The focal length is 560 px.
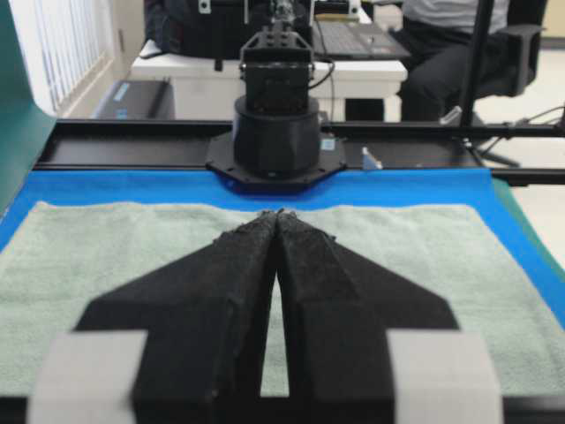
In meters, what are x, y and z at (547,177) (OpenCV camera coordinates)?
(0.270, -0.031, 0.548)

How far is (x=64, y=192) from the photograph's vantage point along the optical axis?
1.724 ft

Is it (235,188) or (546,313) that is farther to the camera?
(235,188)

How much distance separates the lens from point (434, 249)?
4.93 inches

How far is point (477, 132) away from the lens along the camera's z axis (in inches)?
25.01

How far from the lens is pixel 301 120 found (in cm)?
50.2

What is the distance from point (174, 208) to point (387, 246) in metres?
0.185

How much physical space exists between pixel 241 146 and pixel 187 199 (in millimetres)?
71

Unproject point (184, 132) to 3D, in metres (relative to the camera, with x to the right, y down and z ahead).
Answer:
(-0.100, -0.087, 0.642)

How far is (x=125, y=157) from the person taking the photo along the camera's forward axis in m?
0.579

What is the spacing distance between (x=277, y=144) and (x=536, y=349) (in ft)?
1.404

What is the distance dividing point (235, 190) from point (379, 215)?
134 millimetres

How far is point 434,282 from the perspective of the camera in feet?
0.412

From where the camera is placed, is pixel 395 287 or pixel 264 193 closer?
pixel 395 287

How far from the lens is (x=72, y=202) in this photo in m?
0.512

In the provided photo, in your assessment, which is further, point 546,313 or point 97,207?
point 97,207

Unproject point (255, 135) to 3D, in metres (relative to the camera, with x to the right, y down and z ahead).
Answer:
(-0.015, -0.066, 0.507)

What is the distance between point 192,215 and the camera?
482mm

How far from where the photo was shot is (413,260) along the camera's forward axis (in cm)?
14.0

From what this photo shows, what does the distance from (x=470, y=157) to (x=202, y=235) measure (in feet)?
1.013

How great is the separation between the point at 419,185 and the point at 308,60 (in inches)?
6.31
